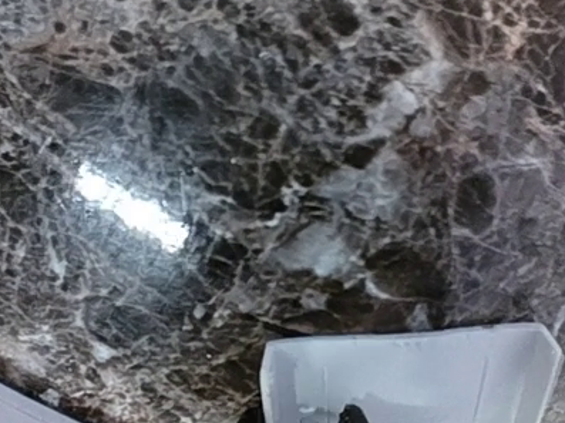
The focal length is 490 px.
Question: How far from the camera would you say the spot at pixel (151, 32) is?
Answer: 72mm.

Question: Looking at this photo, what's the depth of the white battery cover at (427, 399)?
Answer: 93mm.

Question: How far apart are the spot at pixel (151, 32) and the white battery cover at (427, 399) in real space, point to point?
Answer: 87mm.

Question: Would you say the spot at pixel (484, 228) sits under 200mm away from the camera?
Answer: Yes.

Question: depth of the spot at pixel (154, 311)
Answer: 91mm.

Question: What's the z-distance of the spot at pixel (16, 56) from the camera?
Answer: 74mm.

